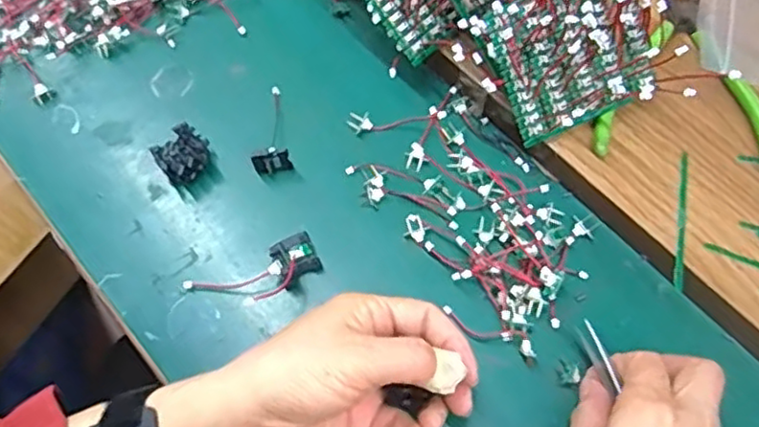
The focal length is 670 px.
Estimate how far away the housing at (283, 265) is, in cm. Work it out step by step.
Edges: (184, 291), (310, 238)
Real size ≈ 7.9 cm
Size in the image = √((310 - 184)² + (291 - 238)²) = 137 px
Depth = focal length × real size / size in the image = 670 × 7.9 / 137 = 38.6 cm
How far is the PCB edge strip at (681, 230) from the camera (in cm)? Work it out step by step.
Edges: (684, 152), (677, 290)
Real size ≈ 7.8 cm
Size in the image = √((684 - 677)² + (290 - 152)²) = 138 px
Depth = focal length × real size / size in the image = 670 × 7.8 / 138 = 37.9 cm
